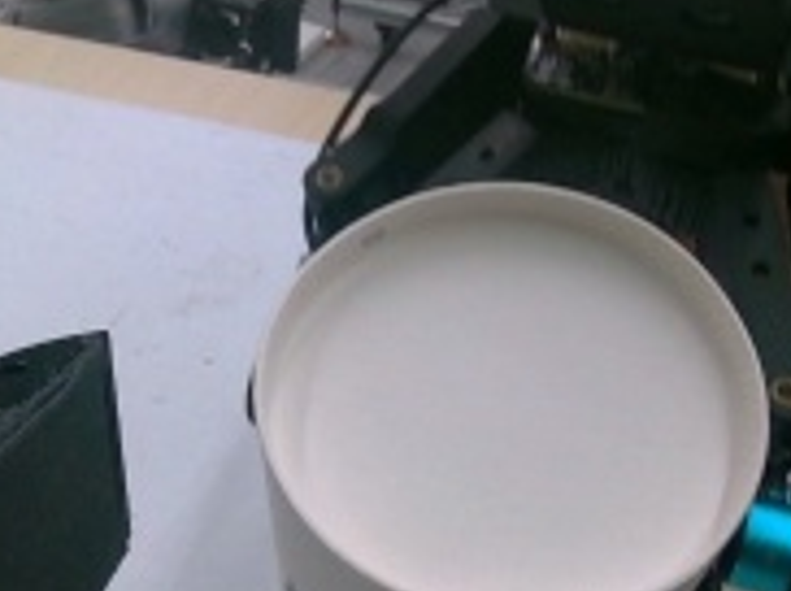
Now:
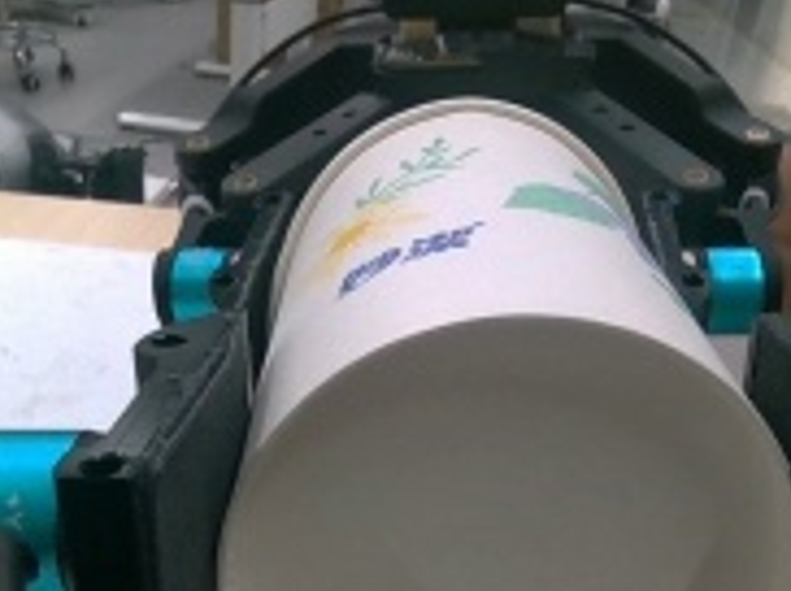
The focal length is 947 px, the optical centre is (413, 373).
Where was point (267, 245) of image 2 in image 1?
hidden
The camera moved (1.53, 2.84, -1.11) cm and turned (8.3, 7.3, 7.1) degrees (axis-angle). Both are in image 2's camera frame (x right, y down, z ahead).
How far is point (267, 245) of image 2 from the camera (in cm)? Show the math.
Match in image 1: hidden, so can't triangulate
Depth by eye: about 17.0 cm
